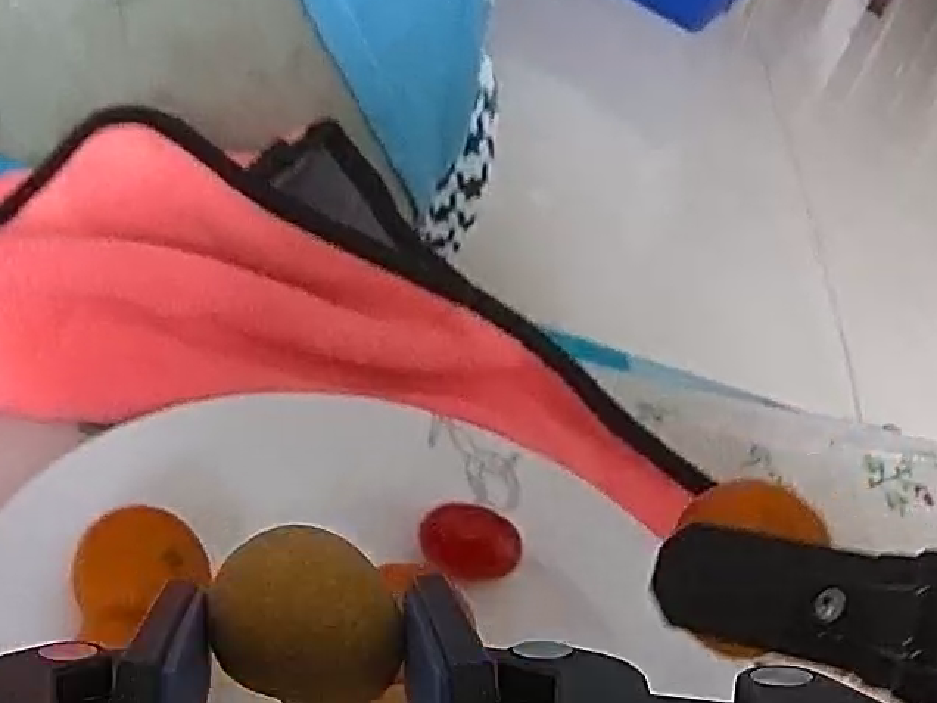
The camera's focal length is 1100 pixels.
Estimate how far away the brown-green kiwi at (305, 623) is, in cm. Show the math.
Real span ≈ 2.4 cm
Endpoints: (238, 682), (373, 566)
Span in pixels = √((373 - 238)² + (682 - 566)²) = 178 px
Depth = focal length · real span / span in pixels = 1100 · 2.4 / 178 = 14.8 cm
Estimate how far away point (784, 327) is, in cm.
108.2
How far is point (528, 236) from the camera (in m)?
1.068
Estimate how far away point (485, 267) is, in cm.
101.0
